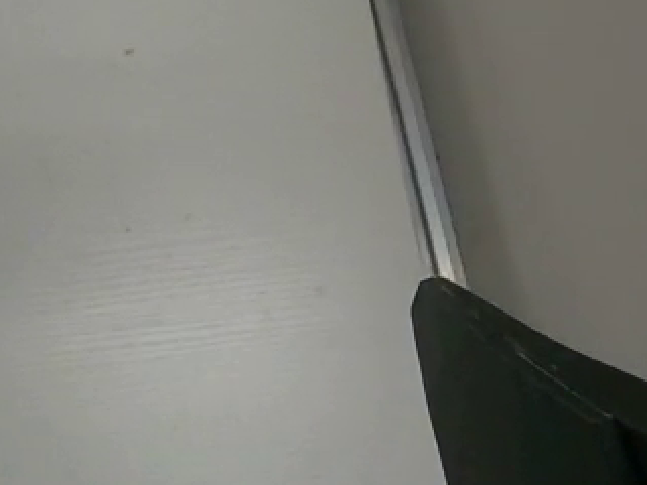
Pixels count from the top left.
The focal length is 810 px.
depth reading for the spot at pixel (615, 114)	411 mm
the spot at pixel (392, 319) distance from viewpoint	492 mm
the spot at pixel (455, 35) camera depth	549 mm
